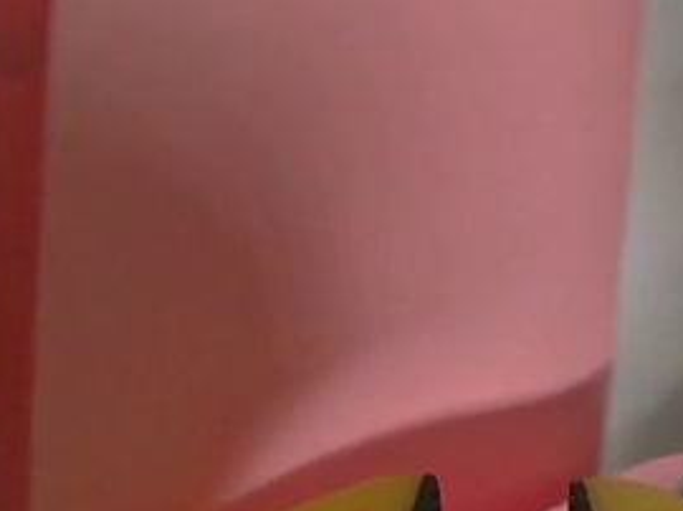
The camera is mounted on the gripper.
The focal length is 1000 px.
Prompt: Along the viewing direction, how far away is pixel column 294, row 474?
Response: 5.0 inches.

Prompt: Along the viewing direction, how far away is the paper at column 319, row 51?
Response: 4.8 inches.

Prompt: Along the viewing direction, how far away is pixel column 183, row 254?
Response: 4.5 inches.

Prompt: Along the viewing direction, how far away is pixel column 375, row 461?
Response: 5.3 inches.

